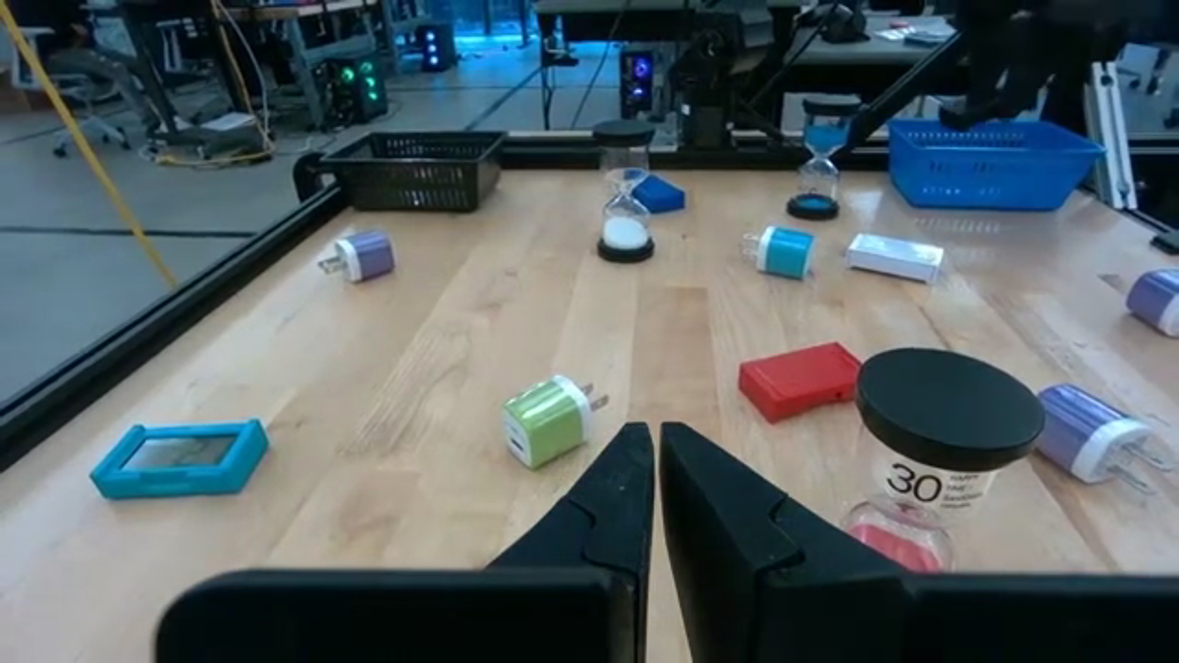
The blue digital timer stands 0.7 in high.
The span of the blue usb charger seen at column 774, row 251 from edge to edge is 1.3 in.
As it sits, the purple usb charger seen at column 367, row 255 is 1.2 in tall.
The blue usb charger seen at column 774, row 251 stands 1.2 in high.
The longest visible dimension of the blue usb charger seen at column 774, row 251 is 2.0 in.
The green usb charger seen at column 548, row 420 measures 1.7 in across.
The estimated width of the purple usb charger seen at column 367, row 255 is 1.4 in.
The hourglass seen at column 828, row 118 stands 3.8 in high.
